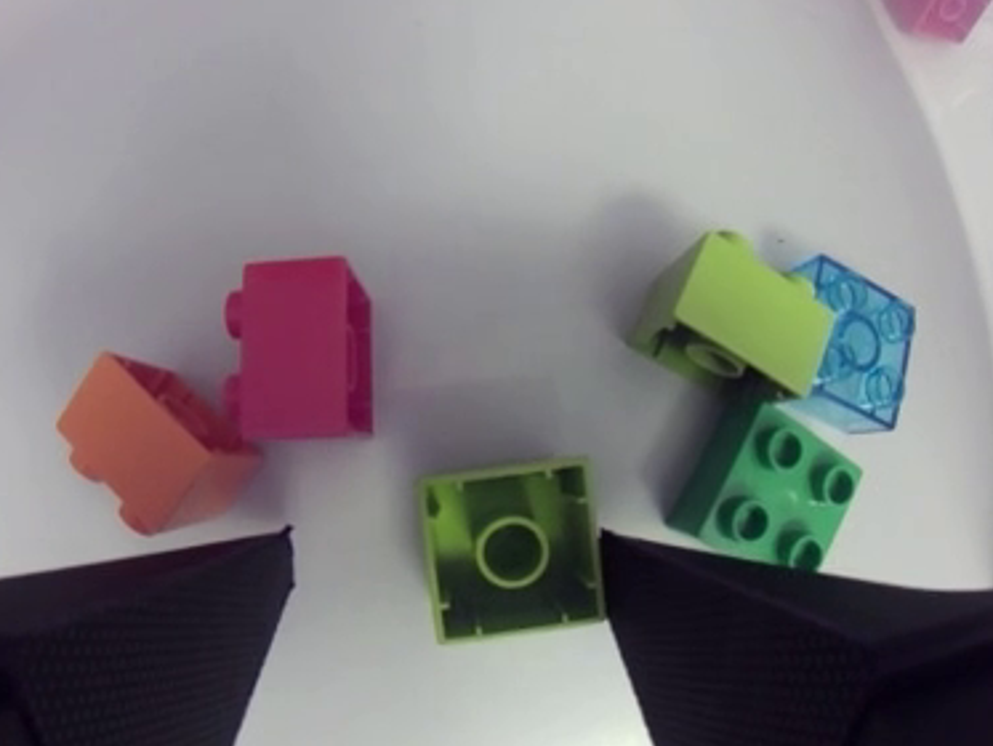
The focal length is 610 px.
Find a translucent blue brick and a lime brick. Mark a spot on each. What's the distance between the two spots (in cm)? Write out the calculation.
Translucent blue brick: at (853, 403), depth: about 11.2 cm
Lime brick: at (509, 515), depth: about 11.2 cm
Difference across the image: about 8.0 cm
Depth difference = 11.2 - 11.2 = 0.0 cm
Straight-line distance = sqrt(difference across the image^2 + depth difference^2) = sqrt(8.0^2 + 0.0^2) = 8.0 cm
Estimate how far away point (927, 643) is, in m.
0.039
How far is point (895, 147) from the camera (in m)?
0.137
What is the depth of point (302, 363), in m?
0.102
